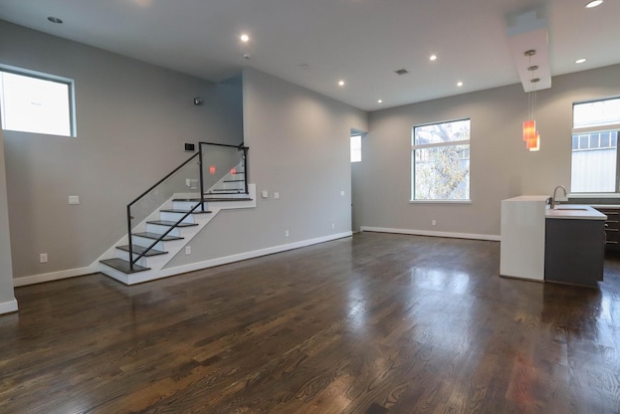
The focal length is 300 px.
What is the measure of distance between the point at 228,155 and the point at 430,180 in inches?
204

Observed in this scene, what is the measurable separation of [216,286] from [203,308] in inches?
29.1

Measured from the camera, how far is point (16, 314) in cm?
300

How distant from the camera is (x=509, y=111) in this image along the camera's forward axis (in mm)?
6445

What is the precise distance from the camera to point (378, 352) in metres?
2.15

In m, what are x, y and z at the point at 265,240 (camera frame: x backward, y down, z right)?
(-5.77, 0.65, -0.87)

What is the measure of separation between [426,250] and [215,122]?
5.00m

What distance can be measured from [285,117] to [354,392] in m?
5.27

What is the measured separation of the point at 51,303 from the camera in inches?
131

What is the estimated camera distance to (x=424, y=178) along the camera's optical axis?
7757 mm

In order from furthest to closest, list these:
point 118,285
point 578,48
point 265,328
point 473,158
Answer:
1. point 473,158
2. point 578,48
3. point 118,285
4. point 265,328

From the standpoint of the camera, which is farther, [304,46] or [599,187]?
[599,187]

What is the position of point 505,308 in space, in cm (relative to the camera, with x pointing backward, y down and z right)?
(-292, 100, 194)

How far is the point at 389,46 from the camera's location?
4.57 m

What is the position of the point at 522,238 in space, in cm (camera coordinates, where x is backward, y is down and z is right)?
(-384, 41, 279)

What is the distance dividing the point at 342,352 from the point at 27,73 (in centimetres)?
537

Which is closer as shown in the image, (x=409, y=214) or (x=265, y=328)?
(x=265, y=328)

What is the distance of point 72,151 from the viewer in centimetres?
435

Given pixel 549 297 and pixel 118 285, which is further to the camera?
pixel 118 285

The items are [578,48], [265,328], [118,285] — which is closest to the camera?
[265,328]

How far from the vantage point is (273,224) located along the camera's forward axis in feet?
19.4

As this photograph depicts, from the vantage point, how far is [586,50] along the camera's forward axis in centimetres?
478

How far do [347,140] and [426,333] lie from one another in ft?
19.7
